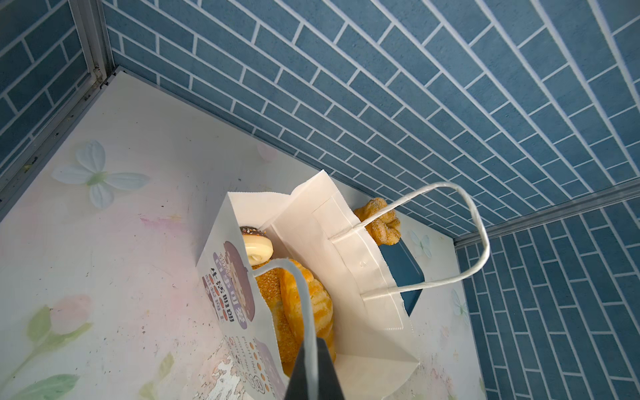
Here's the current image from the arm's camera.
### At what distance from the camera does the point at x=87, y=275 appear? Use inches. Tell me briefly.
About 12.7 inches.

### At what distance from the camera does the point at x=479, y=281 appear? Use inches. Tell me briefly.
About 33.3 inches.

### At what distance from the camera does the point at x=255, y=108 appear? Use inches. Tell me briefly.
About 21.2 inches.

